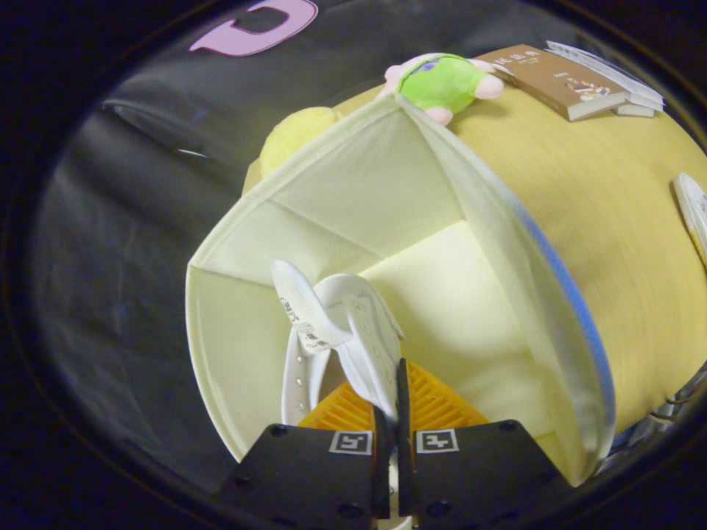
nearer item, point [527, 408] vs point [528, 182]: point [527, 408]
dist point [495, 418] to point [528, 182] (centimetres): 27.9
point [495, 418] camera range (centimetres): 14.5
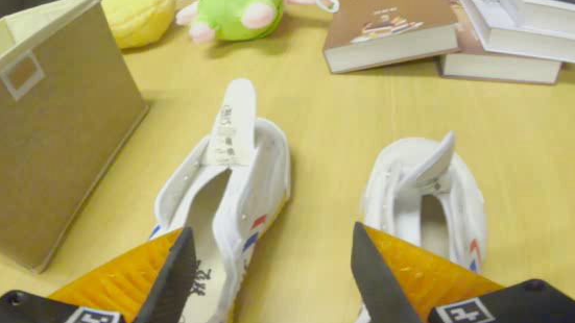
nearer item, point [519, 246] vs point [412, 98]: point [519, 246]
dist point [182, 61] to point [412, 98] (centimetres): 34.4
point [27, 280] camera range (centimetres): 23.8
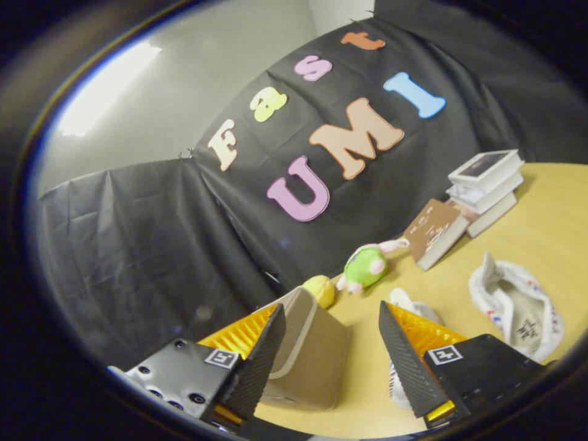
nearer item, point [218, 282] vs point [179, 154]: point [218, 282]
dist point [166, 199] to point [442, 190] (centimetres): 156.4
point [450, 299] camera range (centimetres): 25.1
